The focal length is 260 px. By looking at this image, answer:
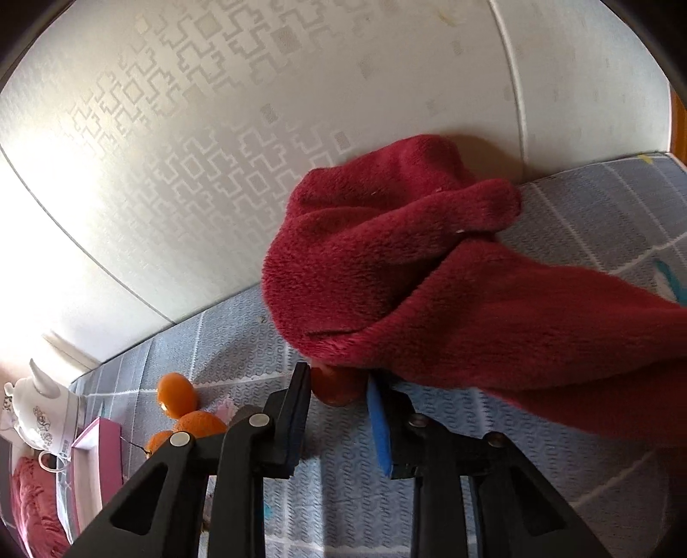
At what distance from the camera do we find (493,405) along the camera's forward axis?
0.100 meters

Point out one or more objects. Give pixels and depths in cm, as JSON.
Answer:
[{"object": "oranges", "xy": [175, 395], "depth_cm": 15.9}, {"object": "red towel", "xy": [430, 266], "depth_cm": 10.1}, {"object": "small red fruit", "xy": [335, 388], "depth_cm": 10.9}]

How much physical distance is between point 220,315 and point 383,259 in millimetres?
186

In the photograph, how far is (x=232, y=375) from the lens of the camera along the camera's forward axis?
180 mm

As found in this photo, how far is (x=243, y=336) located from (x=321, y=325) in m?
0.115

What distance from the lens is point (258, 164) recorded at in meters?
0.151

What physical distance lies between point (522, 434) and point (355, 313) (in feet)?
0.311

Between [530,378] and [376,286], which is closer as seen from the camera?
[530,378]

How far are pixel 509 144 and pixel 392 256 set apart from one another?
157 millimetres

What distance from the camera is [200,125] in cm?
12.2

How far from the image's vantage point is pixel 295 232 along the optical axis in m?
0.106

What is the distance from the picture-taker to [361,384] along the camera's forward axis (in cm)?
11.2

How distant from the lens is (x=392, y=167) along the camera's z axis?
0.409 feet

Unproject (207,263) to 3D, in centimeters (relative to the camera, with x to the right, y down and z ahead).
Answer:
(-11.5, -3.2, 21.2)

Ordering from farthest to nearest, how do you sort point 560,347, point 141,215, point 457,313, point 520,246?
point 141,215
point 520,246
point 457,313
point 560,347

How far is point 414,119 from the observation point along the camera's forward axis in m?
0.134

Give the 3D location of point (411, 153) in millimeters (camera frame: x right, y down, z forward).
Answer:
(39, -77, 119)

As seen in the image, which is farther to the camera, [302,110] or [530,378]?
[302,110]
